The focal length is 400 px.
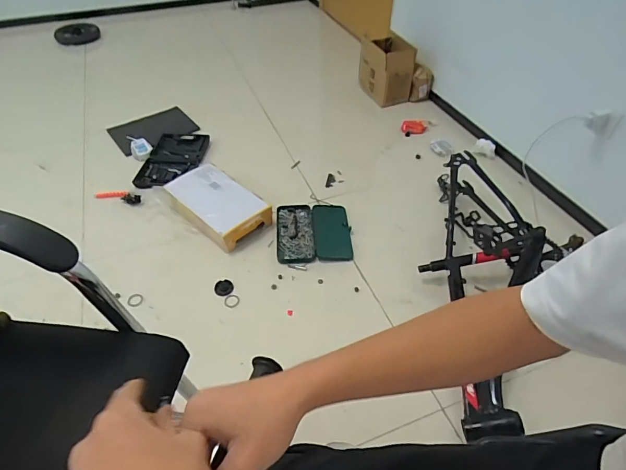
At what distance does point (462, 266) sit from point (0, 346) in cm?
106.3

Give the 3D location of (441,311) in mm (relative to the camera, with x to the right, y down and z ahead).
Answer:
(119, 71, 376)

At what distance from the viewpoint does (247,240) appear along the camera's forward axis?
1304 mm

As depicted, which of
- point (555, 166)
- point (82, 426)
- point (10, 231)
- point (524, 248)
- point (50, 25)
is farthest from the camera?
point (50, 25)

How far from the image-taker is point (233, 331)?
1079 millimetres

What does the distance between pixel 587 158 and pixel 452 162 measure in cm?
42.1

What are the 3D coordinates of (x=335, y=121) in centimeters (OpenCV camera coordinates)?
(9.9, -49.1, 175.8)

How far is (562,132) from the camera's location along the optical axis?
48.86 inches

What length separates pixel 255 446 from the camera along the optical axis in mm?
306

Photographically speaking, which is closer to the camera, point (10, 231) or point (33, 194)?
point (10, 231)

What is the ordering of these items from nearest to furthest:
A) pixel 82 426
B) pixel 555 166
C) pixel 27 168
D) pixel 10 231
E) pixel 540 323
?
pixel 540 323, pixel 10 231, pixel 82 426, pixel 555 166, pixel 27 168

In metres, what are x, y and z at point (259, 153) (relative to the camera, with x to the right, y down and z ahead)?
(-0.216, -0.327, 1.631)

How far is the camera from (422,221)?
1.462 meters

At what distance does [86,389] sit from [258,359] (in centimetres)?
28.4

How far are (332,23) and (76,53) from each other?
148.2 centimetres

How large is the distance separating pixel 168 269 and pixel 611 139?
1424mm

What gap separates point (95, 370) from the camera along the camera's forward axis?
21.92 inches

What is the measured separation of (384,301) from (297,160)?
701 mm

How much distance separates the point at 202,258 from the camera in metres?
1.271

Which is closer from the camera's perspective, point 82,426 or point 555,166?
point 82,426

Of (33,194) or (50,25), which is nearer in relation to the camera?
(33,194)

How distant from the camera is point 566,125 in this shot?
1.220 meters

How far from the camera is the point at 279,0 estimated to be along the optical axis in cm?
251.7
